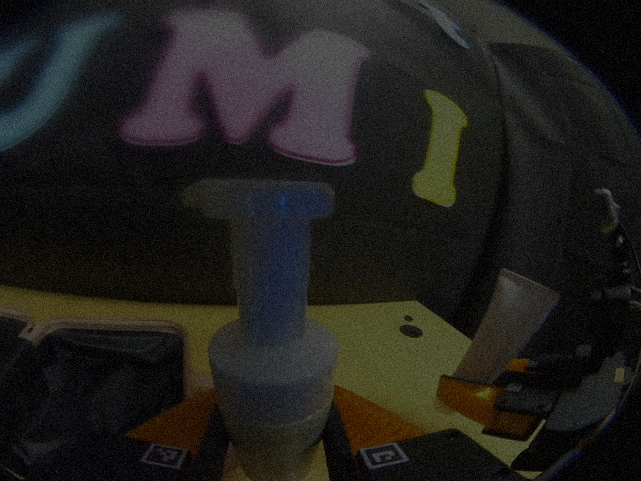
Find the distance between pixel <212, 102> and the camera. Roughly 29.9 cm.
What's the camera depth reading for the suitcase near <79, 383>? Roughly 17.4 cm.
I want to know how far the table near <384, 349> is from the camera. Roughly 44.1 cm.
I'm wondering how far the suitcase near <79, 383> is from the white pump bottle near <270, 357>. Roughly 33.7 cm.
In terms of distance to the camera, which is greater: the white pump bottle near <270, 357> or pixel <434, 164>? Pixel <434, 164>.
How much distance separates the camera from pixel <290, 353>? Roughly 7.5 cm.
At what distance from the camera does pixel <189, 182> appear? Roughly 33.4 cm.
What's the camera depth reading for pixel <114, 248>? Roughly 32.6 cm.
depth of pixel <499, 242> Roughly 67.3 cm.
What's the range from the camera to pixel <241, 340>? Roughly 7.7 cm.
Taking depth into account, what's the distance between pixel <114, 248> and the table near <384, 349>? Roughly 51.2 cm.
